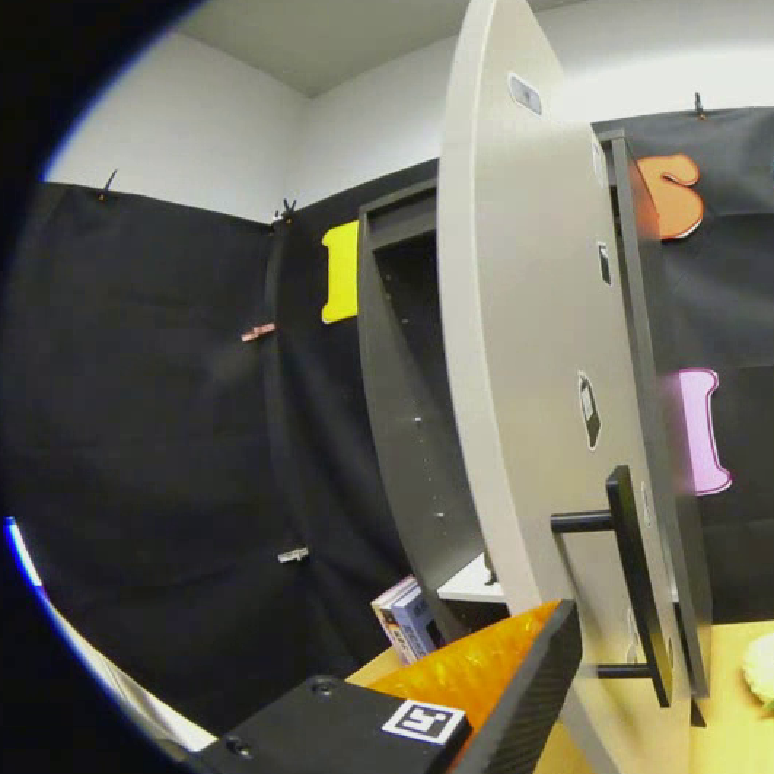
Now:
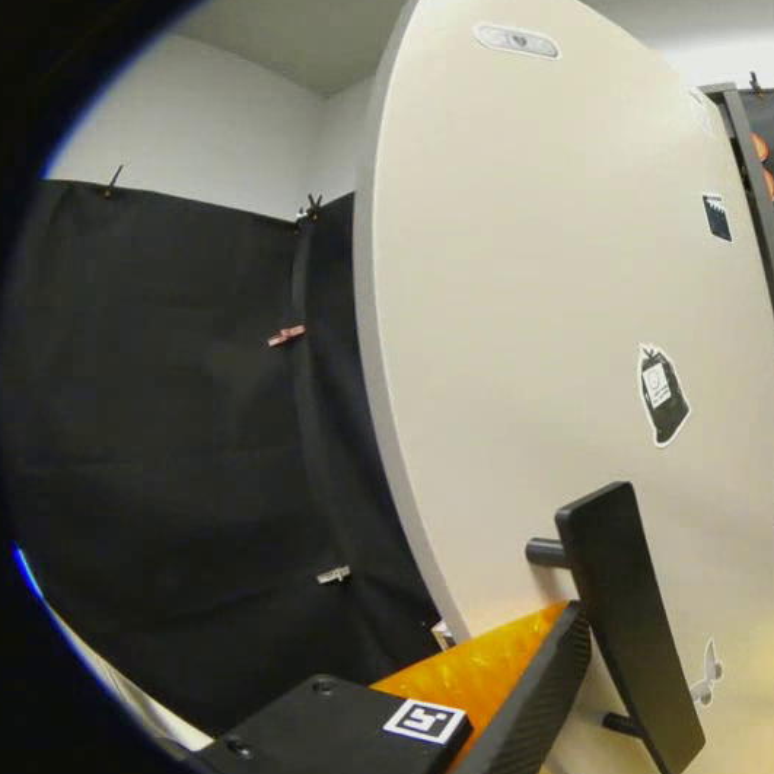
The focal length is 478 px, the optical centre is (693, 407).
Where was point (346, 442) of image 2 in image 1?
[309, 434]
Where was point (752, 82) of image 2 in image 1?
[696, 103]
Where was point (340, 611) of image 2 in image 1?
[297, 588]
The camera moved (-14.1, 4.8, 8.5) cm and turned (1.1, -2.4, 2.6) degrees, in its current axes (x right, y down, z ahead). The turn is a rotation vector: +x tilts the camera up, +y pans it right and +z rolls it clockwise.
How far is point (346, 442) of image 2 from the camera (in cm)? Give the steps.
Same point in image 1: (309, 434)
Lens distortion: too large to triangulate
Depth: about 84.5 cm
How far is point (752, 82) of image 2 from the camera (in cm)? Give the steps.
Same point in image 1: (696, 103)
Lens distortion: too large to triangulate
Depth: about 91.6 cm
